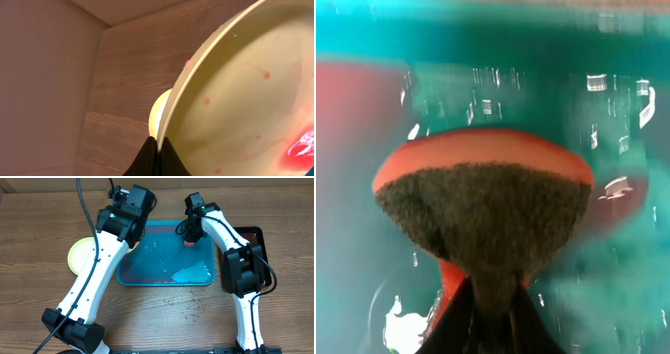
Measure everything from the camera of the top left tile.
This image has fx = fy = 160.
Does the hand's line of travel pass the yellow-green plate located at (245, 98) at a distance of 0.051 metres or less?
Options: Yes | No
No
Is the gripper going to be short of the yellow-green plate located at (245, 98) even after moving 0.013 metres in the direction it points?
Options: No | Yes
Yes
